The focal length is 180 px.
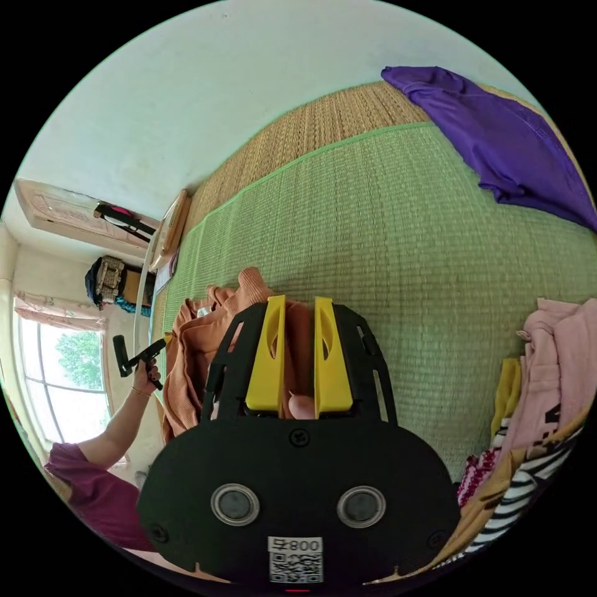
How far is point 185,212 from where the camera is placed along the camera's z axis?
60.3 centimetres

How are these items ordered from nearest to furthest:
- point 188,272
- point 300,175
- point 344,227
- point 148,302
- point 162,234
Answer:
1. point 344,227
2. point 300,175
3. point 188,272
4. point 162,234
5. point 148,302

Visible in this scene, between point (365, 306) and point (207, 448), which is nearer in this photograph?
point (207, 448)

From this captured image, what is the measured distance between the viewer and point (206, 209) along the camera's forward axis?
1.572ft

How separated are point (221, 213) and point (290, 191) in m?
0.24

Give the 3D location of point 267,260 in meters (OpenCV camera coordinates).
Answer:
(-0.052, -0.065, 0.262)

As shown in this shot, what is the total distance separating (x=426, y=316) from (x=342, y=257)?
0.11 metres

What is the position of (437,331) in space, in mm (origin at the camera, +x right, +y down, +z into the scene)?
(124, 26, 130)

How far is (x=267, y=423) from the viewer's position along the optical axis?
4.8 cm

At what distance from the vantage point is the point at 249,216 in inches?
12.46

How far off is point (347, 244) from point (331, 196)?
0.275 feet

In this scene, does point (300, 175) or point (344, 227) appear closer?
point (344, 227)

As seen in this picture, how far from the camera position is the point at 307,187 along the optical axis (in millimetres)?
243

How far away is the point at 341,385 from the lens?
0.217ft

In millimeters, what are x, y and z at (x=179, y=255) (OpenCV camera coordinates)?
(-465, -177, 562)

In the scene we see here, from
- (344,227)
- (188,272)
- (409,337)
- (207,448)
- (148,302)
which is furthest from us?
(148,302)

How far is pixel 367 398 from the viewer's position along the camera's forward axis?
6.0 cm

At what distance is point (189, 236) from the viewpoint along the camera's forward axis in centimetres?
52.0

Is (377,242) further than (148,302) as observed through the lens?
No

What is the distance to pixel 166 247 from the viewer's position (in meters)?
0.55

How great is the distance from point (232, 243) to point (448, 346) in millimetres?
383

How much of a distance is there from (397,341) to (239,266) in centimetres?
27.6

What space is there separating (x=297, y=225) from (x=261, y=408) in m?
0.24
